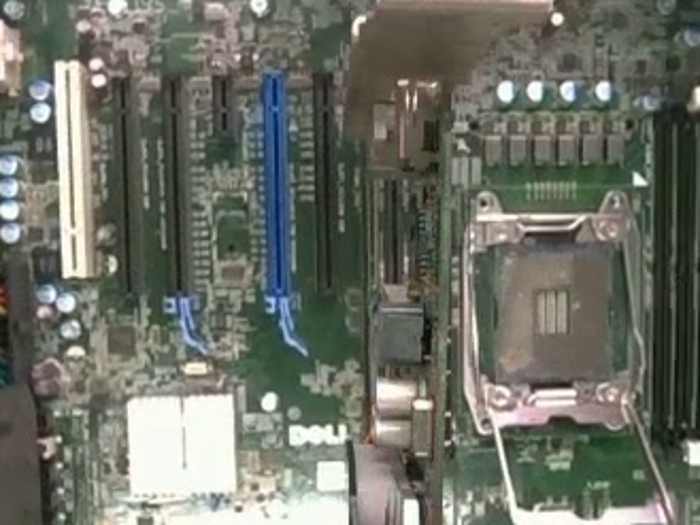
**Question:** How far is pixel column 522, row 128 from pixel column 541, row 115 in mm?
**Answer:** 10 millimeters

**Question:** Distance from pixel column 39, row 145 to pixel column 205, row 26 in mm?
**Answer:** 84 millimeters

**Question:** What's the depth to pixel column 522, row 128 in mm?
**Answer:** 357 millimeters

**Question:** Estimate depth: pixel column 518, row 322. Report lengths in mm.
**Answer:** 356 millimeters

